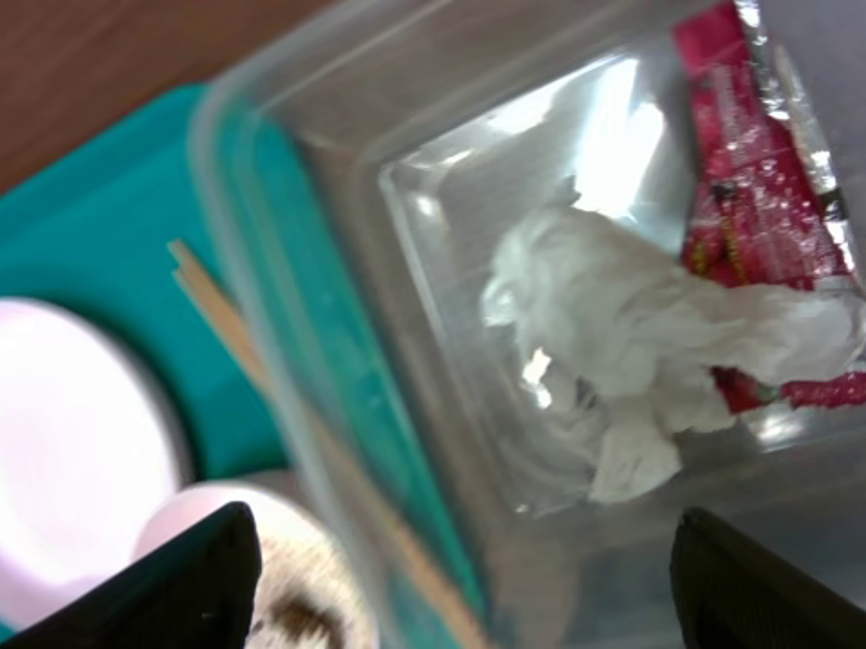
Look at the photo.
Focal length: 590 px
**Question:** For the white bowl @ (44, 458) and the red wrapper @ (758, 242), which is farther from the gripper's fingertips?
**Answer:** the white bowl

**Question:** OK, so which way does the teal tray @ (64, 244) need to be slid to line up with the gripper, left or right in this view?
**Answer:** right

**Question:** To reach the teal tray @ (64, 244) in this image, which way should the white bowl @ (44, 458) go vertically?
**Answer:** up

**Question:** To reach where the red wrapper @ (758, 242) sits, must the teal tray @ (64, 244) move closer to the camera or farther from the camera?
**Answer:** closer

